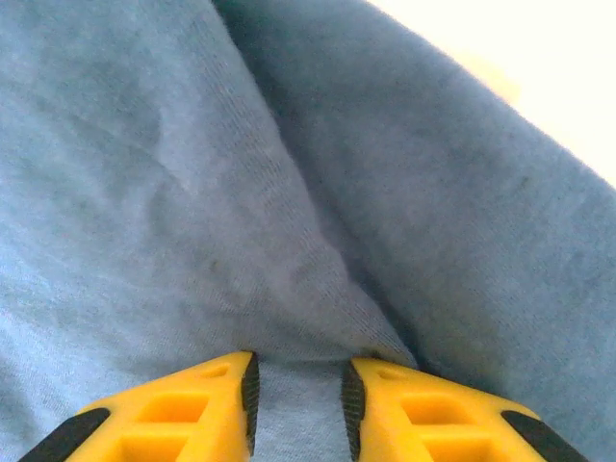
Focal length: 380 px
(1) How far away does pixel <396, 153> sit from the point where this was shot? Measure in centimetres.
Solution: 8.6 cm
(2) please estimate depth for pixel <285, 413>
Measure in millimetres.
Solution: 97 mm
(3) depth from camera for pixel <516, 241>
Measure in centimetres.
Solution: 8.2 cm
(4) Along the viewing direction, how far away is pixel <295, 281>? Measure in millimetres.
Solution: 90 mm
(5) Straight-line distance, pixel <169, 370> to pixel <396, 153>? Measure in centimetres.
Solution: 8.1 cm
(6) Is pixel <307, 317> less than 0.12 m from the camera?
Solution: yes
